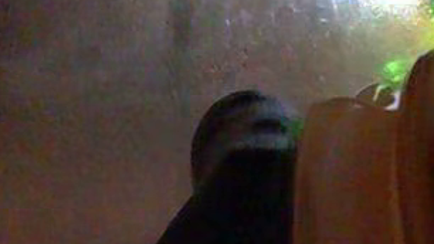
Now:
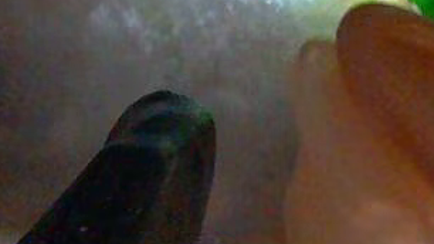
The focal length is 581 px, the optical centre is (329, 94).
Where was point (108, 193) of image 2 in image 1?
on the gripper
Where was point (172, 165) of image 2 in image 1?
on the gripper
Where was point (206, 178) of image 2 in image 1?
on the gripper
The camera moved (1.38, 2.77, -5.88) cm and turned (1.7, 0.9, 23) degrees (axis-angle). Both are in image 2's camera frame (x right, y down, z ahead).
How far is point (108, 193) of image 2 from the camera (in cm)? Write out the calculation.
Same point in image 1: it moves with the camera, so can't triangulate
Estimated depth ≈ 6.8 cm
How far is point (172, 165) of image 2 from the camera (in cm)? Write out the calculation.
Same point in image 1: it moves with the camera, so can't triangulate
Estimated depth ≈ 7.5 cm
